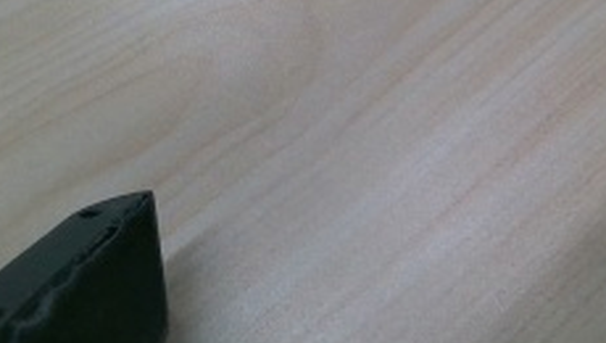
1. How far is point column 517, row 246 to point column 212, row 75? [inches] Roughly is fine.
Looks like 3 inches.
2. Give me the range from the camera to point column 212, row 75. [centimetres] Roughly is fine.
The camera is 13 centimetres from point column 212, row 75.
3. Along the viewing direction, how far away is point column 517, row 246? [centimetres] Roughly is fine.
Somewhere near 11 centimetres.
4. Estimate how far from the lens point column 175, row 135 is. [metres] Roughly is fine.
Somewhere near 0.12 metres.
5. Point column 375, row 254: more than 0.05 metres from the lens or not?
Yes
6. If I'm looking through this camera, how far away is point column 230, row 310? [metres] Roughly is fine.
Point column 230, row 310 sits about 0.10 metres away.
